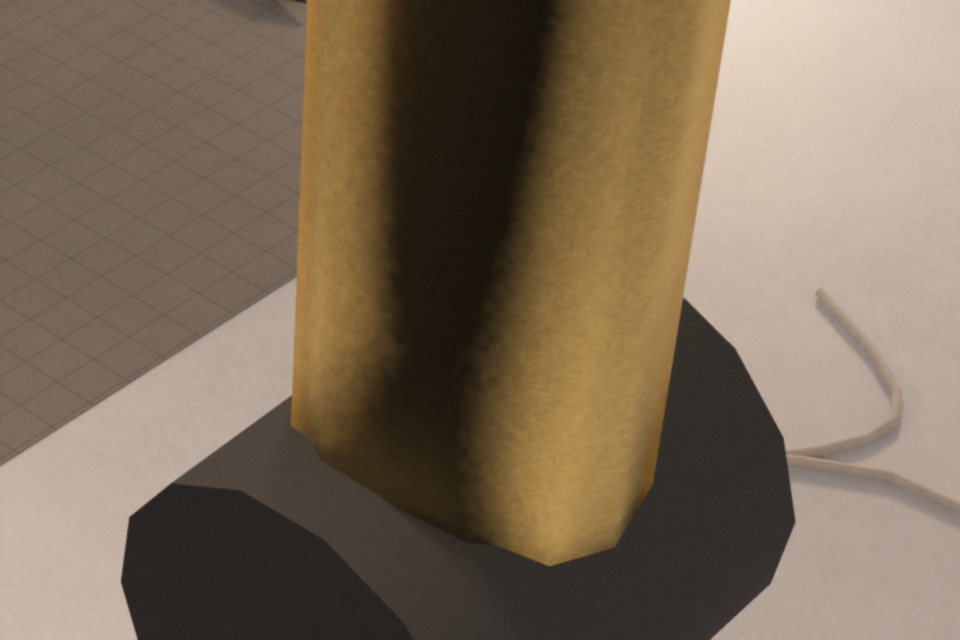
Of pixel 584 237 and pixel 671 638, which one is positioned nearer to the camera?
pixel 584 237

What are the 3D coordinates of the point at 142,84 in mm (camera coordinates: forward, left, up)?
(943, 112, 78)

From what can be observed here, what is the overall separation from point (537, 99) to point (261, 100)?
493 mm

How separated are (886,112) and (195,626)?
437 millimetres

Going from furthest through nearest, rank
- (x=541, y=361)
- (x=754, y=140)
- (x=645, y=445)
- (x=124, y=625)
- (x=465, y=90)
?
(x=754, y=140) > (x=124, y=625) > (x=645, y=445) > (x=541, y=361) > (x=465, y=90)

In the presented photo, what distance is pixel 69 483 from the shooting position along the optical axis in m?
0.79

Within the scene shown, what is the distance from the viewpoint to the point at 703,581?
0.56 meters

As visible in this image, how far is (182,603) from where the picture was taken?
55.1 centimetres

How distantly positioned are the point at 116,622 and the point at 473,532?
251mm

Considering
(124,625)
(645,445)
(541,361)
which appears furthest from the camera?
(124,625)

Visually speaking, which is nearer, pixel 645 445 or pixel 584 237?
pixel 584 237

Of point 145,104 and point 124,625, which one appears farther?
point 145,104

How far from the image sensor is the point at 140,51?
0.96m

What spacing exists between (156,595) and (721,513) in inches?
4.39

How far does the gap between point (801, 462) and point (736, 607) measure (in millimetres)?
212

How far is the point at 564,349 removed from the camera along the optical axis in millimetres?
488

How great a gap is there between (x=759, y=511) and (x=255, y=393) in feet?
0.92

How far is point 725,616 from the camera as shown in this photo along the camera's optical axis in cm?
57.7

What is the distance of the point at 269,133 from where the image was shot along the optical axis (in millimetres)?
919

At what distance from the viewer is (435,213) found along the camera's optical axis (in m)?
0.47

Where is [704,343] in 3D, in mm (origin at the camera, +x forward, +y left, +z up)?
(561, -44, -5)

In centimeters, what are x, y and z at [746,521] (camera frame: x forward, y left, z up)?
(56.3, -5.3, -4.0)

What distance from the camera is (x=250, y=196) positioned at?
89.2 centimetres
